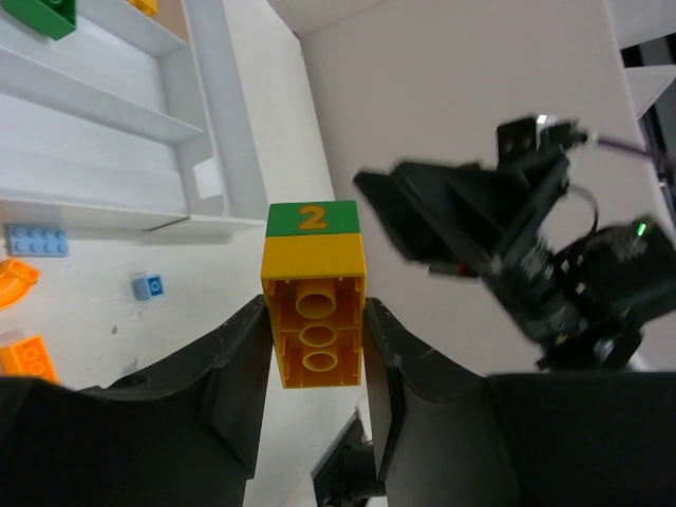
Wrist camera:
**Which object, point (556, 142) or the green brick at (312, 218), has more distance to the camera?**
Point (556, 142)

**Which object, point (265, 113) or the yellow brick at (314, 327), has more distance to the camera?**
Point (265, 113)

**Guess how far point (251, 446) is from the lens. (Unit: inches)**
4.2 in

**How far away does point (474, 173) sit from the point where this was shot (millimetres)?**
266 mm

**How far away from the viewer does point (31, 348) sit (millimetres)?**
204 mm

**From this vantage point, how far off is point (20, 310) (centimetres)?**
21.3 cm

